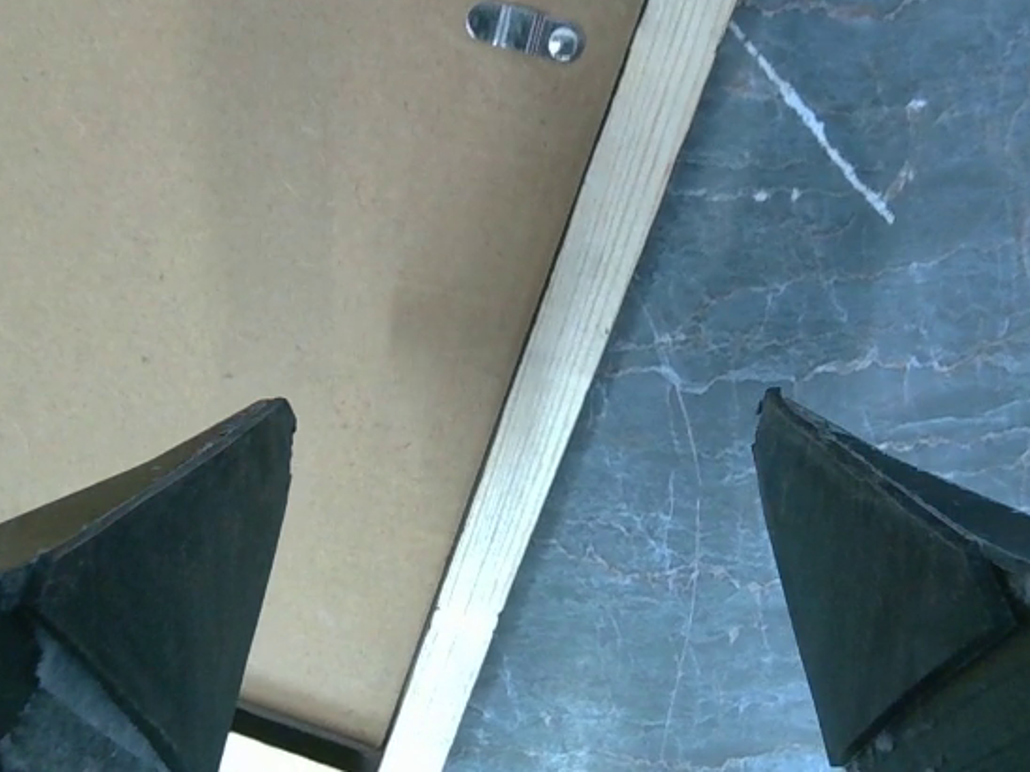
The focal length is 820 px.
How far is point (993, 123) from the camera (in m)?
0.16
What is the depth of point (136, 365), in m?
0.19
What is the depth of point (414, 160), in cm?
17.3
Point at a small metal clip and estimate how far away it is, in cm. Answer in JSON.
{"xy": [508, 25], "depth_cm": 16.3}
